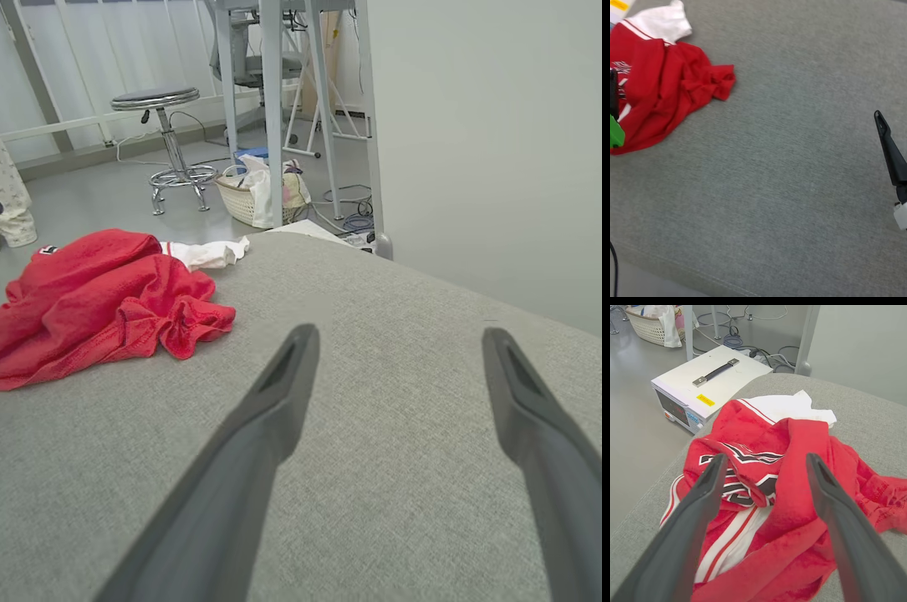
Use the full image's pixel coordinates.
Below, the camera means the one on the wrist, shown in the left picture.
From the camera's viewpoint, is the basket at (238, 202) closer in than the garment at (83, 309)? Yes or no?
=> no
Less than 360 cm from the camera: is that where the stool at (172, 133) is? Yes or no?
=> yes
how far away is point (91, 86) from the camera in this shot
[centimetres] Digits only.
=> 277.5
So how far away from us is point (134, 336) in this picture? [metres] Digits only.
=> 0.366
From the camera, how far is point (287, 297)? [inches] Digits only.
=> 16.2
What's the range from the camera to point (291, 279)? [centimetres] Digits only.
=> 44.8
